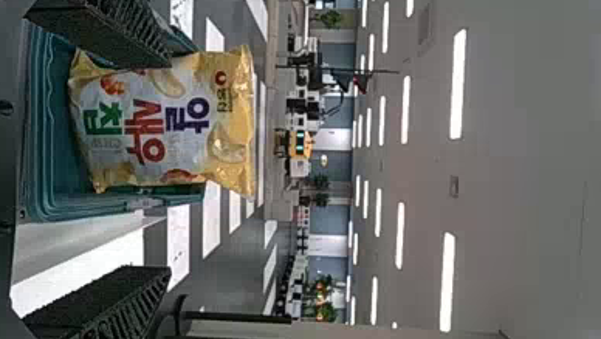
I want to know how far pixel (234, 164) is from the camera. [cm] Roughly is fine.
about 42 cm
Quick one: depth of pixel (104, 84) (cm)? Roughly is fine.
about 40 cm
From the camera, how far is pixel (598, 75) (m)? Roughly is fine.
about 2.00 m
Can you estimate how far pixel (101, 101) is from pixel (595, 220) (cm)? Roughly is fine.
about 255 cm
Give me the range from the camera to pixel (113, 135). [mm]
about 399 mm
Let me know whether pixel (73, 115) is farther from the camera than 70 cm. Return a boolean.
false
